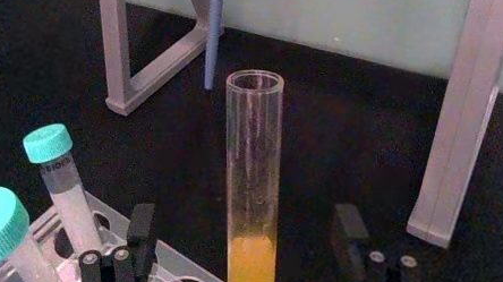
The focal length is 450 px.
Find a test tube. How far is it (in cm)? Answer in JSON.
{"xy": [254, 93], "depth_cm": 13.5}
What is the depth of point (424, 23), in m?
0.397
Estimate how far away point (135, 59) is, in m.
0.497
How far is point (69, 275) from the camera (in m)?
0.231
